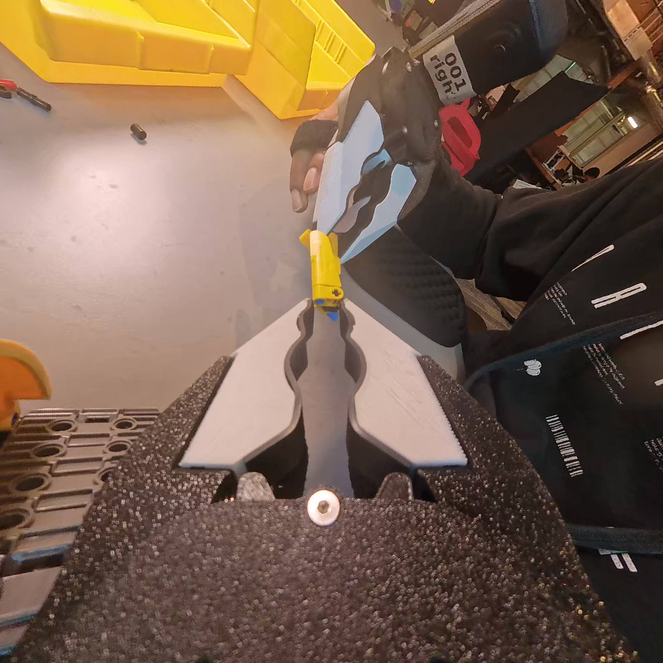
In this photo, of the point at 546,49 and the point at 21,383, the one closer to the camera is the point at 21,383.
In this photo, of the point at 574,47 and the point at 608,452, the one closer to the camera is the point at 608,452.
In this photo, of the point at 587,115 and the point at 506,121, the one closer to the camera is the point at 506,121.
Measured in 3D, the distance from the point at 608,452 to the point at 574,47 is 721.7 centimetres.
